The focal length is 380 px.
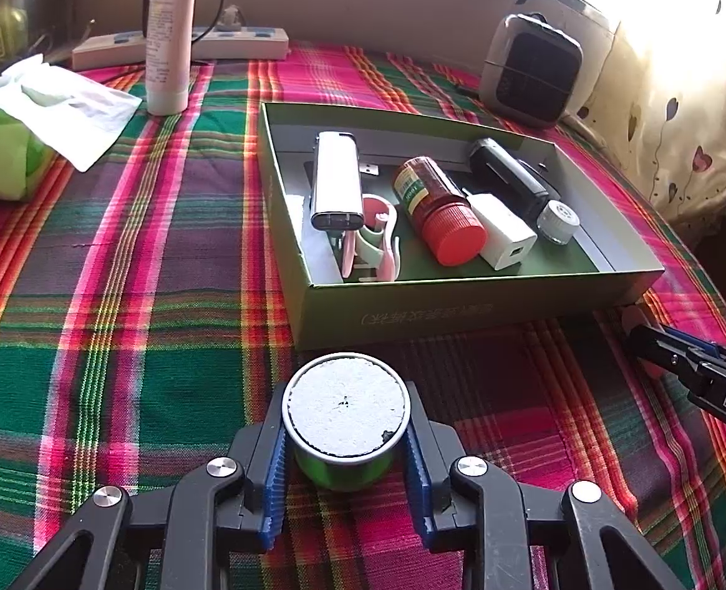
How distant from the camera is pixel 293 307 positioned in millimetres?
135

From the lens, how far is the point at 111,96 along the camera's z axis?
219mm

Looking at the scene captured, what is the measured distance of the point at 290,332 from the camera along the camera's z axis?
0.478 feet

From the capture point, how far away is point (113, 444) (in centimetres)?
10.0

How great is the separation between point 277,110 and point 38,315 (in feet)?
0.554

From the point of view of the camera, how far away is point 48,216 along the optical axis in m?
0.151

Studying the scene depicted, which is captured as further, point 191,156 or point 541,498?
point 191,156

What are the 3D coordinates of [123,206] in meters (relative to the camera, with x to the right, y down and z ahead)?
(-0.124, -0.046, 0.169)

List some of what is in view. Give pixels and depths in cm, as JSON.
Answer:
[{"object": "white charger", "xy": [503, 232], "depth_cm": 18.9}, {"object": "red-capped bottle", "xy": [440, 211], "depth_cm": 17.7}, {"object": "white power bank", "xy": [337, 183], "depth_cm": 16.8}, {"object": "green cardboard box", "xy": [468, 307], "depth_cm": 14.9}, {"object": "small grey heater", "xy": [531, 70], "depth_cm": 36.5}, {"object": "pink clip", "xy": [378, 239], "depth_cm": 16.9}]

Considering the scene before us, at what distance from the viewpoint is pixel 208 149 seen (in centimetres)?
21.3

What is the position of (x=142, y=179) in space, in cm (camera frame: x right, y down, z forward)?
(-12.5, -6.6, 18.6)

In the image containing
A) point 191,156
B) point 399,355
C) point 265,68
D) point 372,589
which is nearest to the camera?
point 372,589

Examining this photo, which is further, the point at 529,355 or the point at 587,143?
the point at 587,143

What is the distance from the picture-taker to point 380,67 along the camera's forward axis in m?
0.433

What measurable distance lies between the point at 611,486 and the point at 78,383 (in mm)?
224

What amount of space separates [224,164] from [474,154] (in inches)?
6.70

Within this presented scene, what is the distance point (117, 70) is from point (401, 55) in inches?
16.55

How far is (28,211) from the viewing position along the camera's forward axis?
149 mm
